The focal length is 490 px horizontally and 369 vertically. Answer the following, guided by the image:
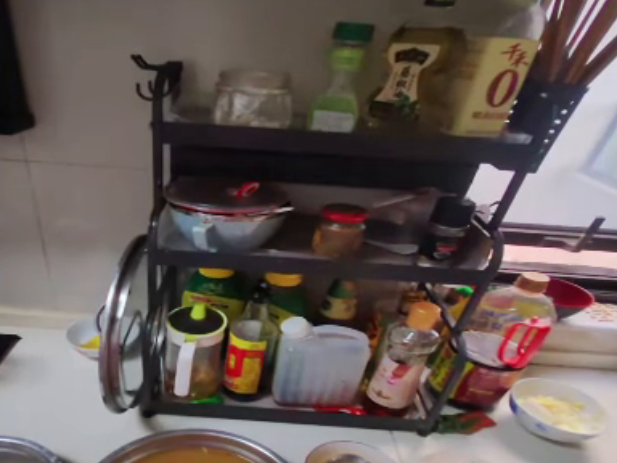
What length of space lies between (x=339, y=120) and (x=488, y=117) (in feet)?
0.509

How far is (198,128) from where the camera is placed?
613 mm

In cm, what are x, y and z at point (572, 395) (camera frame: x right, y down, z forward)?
(39.3, 33.3, 79.0)

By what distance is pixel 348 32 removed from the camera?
0.551 metres

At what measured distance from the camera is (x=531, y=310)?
2.585 feet

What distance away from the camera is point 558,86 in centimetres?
60.0

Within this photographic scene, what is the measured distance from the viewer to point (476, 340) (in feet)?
2.490

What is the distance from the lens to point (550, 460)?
2.284ft

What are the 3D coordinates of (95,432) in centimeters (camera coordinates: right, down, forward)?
(-29.1, 36.0, 59.8)

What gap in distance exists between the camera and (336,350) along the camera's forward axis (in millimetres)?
662

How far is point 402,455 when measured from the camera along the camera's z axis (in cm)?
66.2

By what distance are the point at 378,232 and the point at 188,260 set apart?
27.0cm

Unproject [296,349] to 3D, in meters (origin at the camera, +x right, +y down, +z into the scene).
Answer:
(-0.019, 0.208, 0.645)

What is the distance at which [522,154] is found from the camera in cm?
59.2
